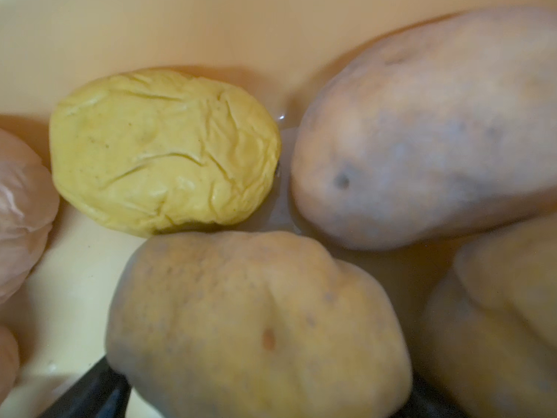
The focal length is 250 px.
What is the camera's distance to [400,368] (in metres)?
0.069

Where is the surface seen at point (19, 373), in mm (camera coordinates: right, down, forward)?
(-141, 83, 120)

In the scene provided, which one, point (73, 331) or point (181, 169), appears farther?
point (73, 331)

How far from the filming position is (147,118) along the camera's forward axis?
71mm

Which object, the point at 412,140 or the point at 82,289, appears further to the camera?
the point at 82,289

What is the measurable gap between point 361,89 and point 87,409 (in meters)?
0.110

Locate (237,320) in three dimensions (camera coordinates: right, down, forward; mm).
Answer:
(-10, 26, 61)

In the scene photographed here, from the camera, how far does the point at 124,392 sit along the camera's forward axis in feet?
0.269

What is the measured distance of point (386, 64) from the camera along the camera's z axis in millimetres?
67

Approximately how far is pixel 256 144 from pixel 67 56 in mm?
68

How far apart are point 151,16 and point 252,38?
0.031 m

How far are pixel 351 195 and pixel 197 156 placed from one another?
0.049 meters

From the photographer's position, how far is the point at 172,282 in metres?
0.066

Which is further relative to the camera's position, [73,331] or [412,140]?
[73,331]

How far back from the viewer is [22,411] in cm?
12.0

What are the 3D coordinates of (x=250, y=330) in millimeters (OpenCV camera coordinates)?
(-7, 28, 60)

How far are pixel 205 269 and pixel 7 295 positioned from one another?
10.3cm

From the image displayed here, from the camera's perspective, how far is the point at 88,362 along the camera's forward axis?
12.1 centimetres

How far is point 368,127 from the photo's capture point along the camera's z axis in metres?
0.069

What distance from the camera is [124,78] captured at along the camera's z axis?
7.1 centimetres

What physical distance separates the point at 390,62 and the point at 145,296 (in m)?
0.087
